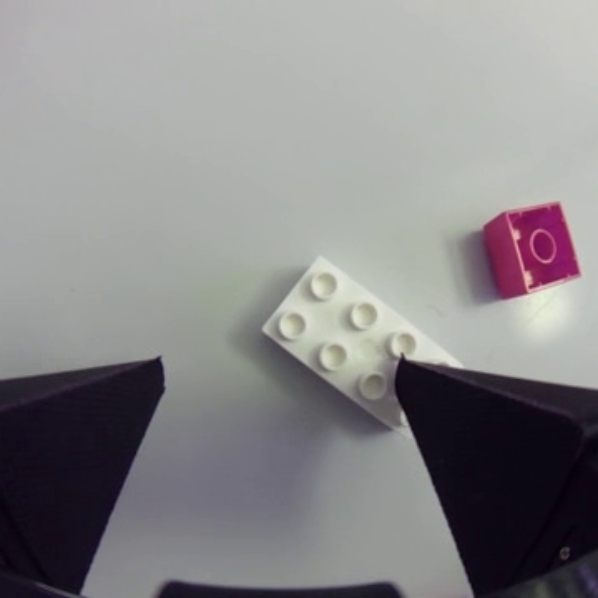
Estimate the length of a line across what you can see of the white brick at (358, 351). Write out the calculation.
Real span ≈ 3.1 cm
Edge pixels: (332, 386), (390, 309)
Span in pixels = √((390 - 332)² + (386 - 309)²) = 96 px
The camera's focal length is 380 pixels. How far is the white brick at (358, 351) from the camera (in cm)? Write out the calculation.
Depth = focal length · real span / span in pixels = 380 · 3.1 / 96 = 12.3 cm
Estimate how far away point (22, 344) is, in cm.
14.3
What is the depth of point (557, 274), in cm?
11.7
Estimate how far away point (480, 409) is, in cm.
6.8
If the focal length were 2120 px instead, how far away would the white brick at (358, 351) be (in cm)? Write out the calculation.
Depth = focal length · real span / span in pixels = 2120 · 3.1 / 96 = 68.5 cm
